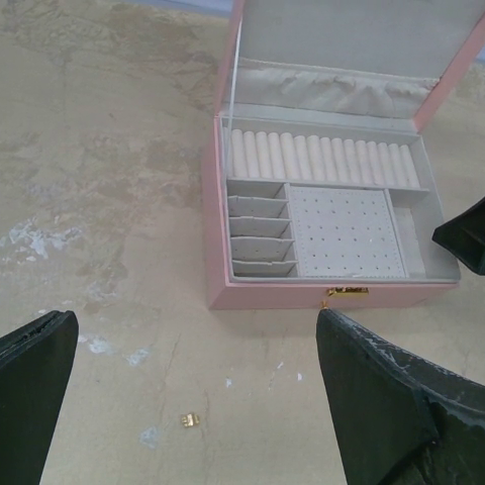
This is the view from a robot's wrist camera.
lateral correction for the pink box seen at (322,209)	Right 10.7 cm.
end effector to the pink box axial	22.1 cm.
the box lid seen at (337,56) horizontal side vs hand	Right.
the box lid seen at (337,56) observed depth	38.6 cm.
